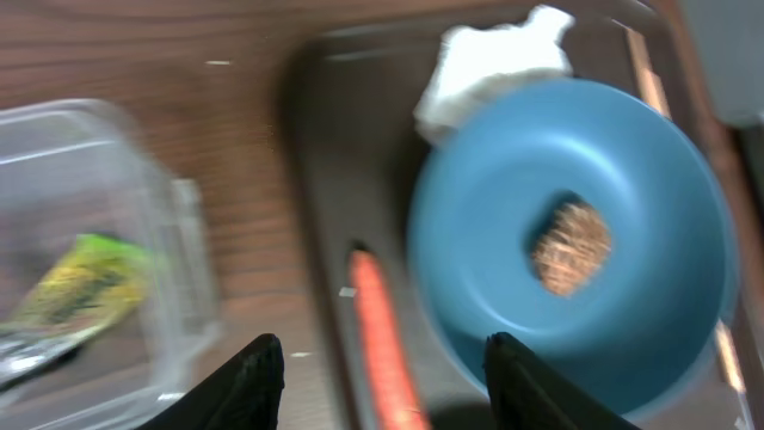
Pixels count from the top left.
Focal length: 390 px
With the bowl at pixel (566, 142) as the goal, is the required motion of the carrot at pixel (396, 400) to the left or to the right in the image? right
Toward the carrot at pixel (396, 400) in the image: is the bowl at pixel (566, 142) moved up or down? down
